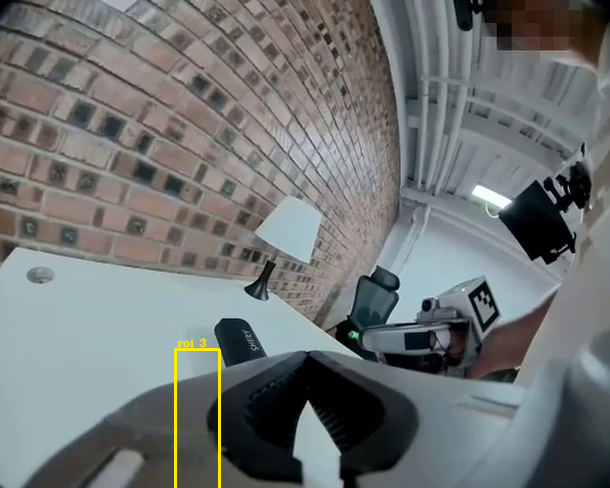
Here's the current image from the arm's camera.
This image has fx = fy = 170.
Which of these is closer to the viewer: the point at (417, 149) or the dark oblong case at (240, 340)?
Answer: dark oblong case at (240, 340)
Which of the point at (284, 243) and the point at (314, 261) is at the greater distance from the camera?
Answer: point at (314, 261)
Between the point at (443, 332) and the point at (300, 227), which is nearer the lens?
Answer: point at (443, 332)
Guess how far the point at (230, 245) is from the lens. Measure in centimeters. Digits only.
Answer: 56.2
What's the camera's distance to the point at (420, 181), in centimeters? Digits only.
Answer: 212.7
